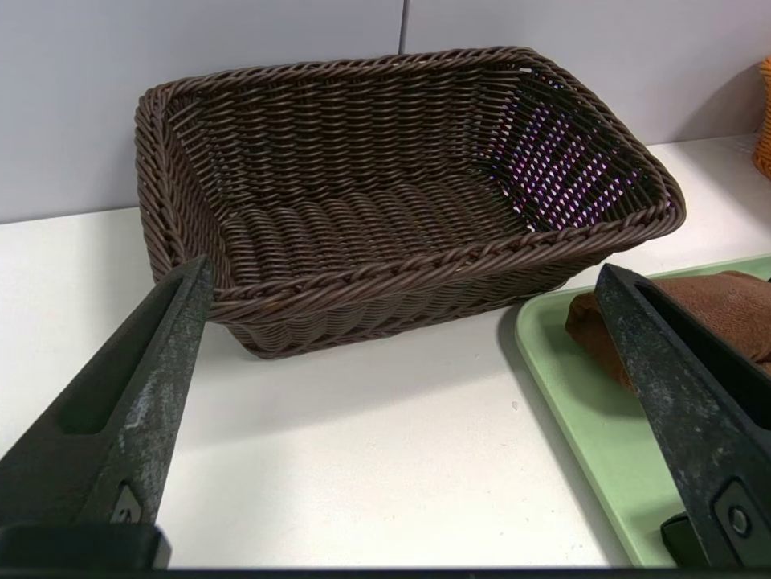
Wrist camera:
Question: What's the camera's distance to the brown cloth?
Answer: Approximately 29.0 cm

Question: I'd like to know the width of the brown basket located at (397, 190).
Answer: Approximately 19.0 cm

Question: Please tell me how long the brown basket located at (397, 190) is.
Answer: Approximately 29.3 cm

